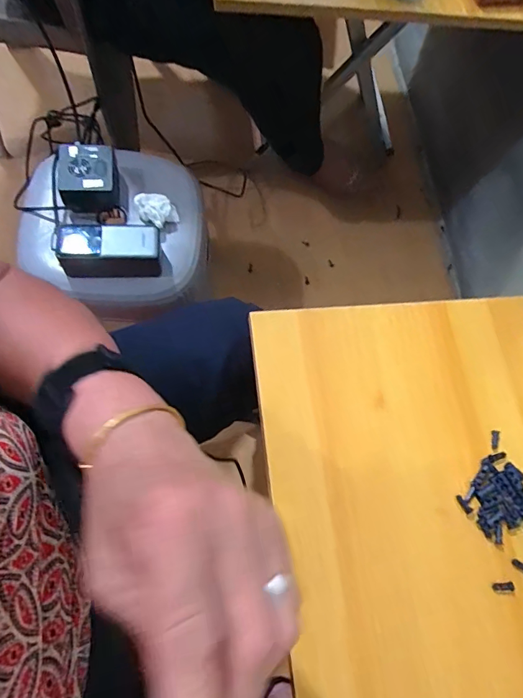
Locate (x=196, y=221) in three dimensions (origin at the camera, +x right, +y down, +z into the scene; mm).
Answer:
(-97, -192, 649)

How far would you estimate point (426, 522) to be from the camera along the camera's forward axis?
14.18 inches

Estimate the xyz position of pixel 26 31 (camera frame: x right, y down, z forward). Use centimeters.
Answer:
(-33.5, -45.1, 61.5)

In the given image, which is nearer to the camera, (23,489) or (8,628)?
(8,628)

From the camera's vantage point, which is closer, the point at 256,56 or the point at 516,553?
the point at 516,553

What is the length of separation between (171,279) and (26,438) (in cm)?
37.2

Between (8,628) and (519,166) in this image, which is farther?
(519,166)

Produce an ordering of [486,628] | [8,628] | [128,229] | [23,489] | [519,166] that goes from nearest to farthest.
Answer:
[8,628], [23,489], [486,628], [128,229], [519,166]

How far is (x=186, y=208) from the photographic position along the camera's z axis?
0.64m

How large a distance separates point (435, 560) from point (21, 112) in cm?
102.9

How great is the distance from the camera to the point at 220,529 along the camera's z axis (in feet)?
0.48

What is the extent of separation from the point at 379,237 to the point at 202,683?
1.00 m

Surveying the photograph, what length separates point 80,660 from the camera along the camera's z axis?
270 mm

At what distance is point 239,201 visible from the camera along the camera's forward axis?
3.073 ft

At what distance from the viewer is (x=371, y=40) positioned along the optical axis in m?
0.77

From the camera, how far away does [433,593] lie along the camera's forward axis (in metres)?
0.34

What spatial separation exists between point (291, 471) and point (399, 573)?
0.385 feet

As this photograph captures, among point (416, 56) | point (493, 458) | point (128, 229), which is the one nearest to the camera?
point (493, 458)

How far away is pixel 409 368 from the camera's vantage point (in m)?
0.39

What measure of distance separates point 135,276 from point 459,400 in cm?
42.2

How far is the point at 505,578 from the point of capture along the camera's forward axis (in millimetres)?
351

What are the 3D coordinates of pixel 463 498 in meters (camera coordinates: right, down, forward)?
(0.172, 0.127, 0.368)

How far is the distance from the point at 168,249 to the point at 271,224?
411 millimetres
